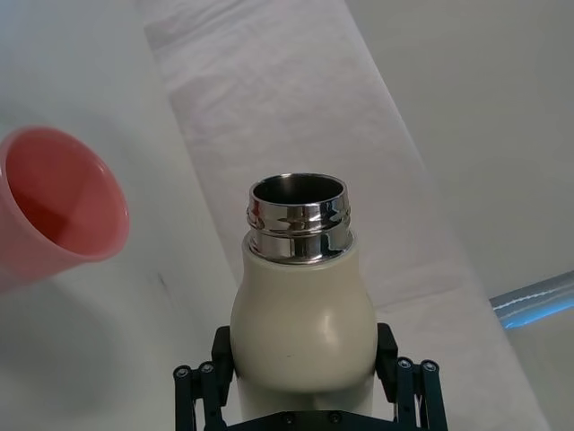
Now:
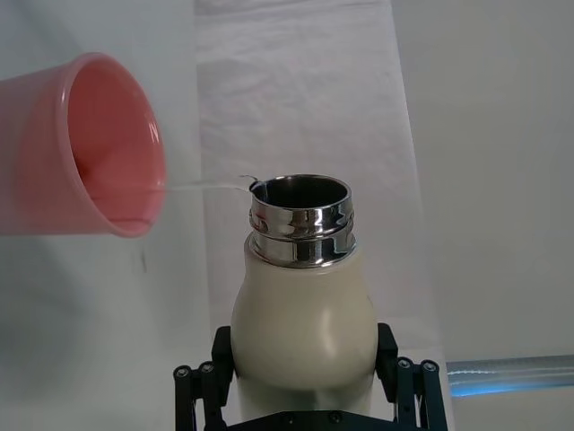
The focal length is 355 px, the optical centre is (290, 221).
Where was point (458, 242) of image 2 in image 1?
[476, 176]
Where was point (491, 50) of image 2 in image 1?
out of view
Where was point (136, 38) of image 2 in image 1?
[97, 92]
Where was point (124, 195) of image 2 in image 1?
[96, 229]
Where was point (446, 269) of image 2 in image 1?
[471, 206]
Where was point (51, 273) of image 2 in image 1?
[75, 311]
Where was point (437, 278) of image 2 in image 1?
[464, 217]
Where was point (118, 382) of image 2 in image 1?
[165, 388]
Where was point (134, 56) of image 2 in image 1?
[100, 108]
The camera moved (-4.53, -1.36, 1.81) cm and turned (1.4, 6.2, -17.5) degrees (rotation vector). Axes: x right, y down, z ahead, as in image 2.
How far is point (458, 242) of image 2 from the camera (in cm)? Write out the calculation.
In image 1: (476, 176)
Lens distortion: small
With the camera's turn undone = (476, 176) rotated by (-1.4, -6.2, 17.5) degrees = (433, 236)
Shift in x = 433 - 458 = -25 px
Pixels from centre = 433 - 290 = 143 px
Depth = (focal length · move right - pixels from centre · move ahead) / shift = (355 · (-4.53) - 143 · 1.81) / (-25) = (-1608.15 - 258.83) / (-25) = -1866.98 / (-25) = 74.7 cm
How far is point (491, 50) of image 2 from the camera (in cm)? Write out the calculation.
In image 1: out of view, so can't triangulate
Depth ≈ 81.3 cm
